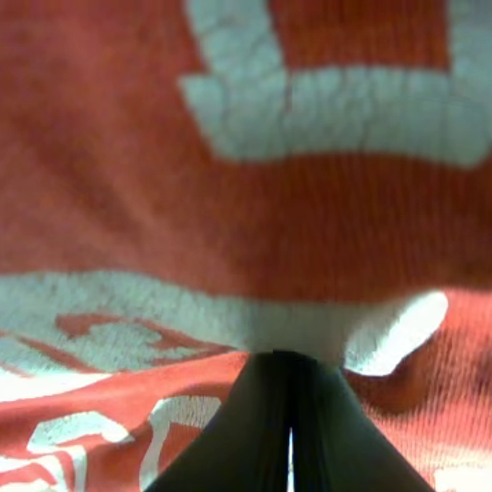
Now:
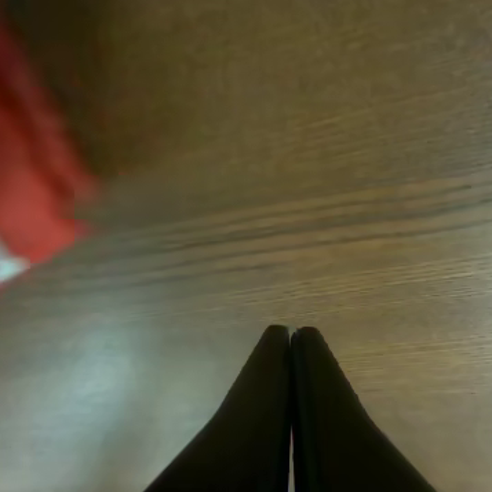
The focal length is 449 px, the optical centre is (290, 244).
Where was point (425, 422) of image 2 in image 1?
out of view
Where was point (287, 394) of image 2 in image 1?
on the gripper
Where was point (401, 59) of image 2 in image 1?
out of view
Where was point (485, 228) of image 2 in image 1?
out of view
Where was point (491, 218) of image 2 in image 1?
out of view
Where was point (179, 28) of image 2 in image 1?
out of view
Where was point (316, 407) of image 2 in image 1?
on the gripper
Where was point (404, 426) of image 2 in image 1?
out of view
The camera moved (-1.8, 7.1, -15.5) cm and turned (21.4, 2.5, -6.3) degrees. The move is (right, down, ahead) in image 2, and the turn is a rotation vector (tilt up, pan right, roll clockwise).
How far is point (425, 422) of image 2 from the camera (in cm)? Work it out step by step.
Same point in image 1: out of view, so can't triangulate
Estimated depth: about 28.6 cm
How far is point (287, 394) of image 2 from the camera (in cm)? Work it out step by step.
Same point in image 1: it moves with the camera, so can't triangulate
Estimated depth: about 7.6 cm
